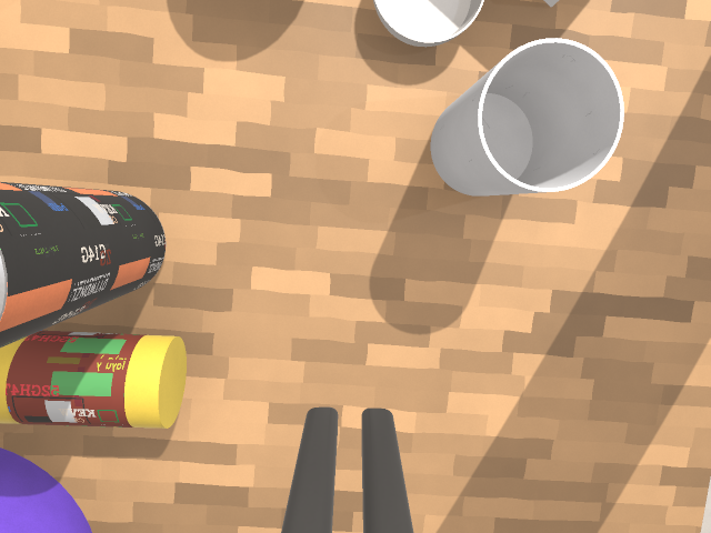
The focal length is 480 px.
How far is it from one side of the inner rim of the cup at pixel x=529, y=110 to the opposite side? 5.1 centimetres
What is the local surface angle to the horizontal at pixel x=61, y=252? 90°
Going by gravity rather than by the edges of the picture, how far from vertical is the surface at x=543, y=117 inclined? 0°
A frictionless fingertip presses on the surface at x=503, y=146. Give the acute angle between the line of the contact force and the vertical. 0°
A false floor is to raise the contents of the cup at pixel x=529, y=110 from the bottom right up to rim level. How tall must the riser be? 7.5 centimetres
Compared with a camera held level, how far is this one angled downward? 82°
